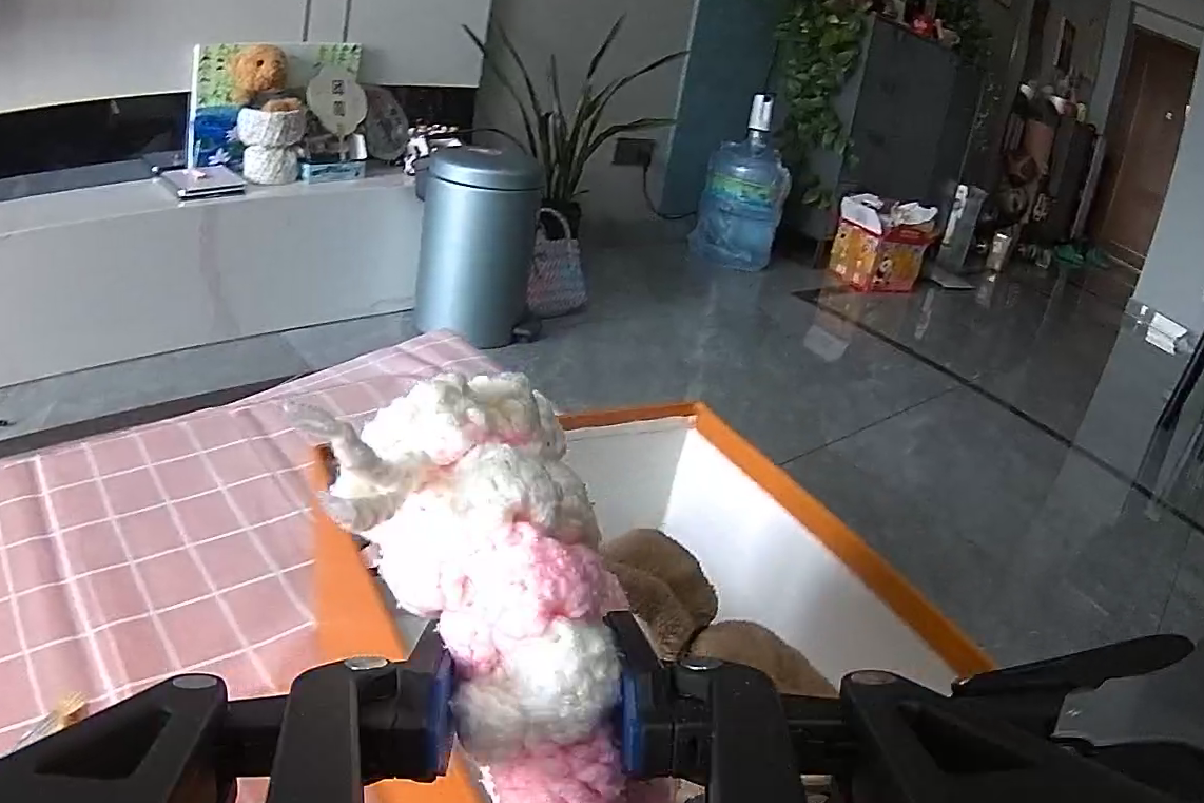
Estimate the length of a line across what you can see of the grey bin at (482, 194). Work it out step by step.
Physical size ≈ 23.2 cm
Edges: (422, 246), (533, 248)
Size in the image = √((533 − 422)² + (248 − 246)²) = 111 px
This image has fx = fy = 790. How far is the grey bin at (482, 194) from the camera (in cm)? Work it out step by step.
Distance = focal length × physical size ÷ size in the image = 790 × 23.2 ÷ 111 = 165.1 cm
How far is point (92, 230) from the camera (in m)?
1.231
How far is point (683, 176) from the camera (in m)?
2.461
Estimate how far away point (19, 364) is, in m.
1.247
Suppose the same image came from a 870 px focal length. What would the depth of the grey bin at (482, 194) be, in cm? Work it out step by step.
Distance = focal length × physical size ÷ size in the image = 870 × 23.2 ÷ 111 = 181.8 cm
